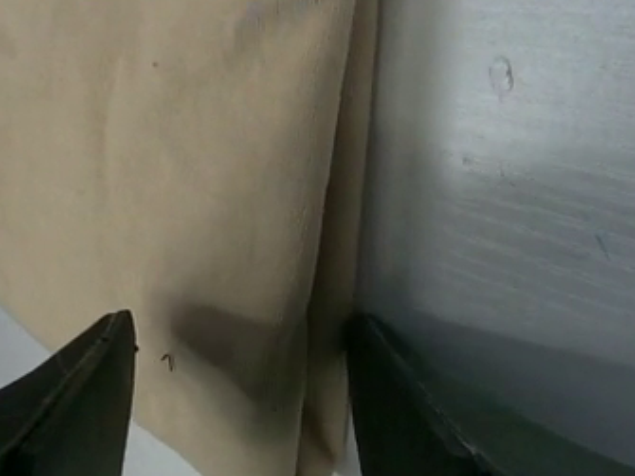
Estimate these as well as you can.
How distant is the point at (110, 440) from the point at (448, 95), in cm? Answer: 8.0
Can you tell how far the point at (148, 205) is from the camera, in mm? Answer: 160
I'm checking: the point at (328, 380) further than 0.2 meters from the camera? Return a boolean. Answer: False
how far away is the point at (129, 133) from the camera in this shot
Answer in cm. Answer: 15.9
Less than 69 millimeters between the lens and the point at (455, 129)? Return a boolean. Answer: False
